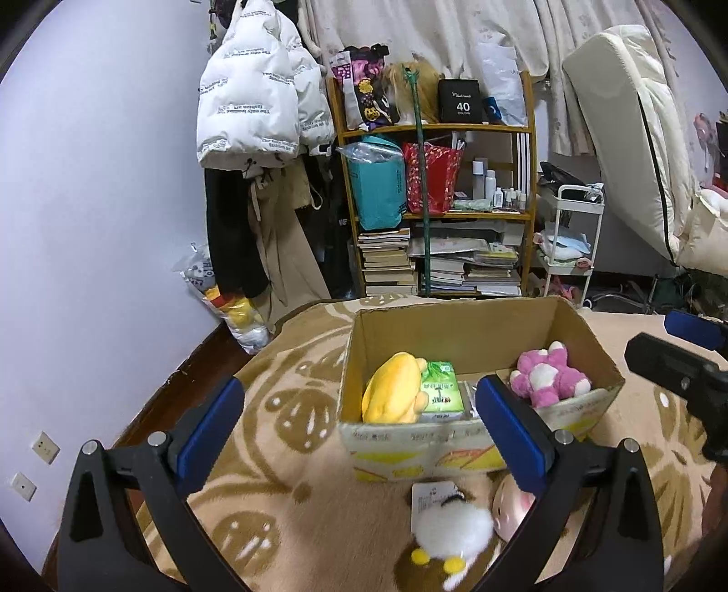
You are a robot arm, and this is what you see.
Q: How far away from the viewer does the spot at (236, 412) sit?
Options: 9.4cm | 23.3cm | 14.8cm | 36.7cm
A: 9.4cm
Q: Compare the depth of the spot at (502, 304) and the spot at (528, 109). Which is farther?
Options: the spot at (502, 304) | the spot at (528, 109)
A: the spot at (528, 109)
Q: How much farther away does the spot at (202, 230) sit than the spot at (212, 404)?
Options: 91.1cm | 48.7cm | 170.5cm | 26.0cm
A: 91.1cm
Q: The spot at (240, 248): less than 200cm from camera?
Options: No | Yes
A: Yes
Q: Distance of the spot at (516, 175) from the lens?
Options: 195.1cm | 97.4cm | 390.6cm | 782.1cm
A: 97.4cm
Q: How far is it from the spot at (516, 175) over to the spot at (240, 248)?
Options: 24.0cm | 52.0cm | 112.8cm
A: 112.8cm
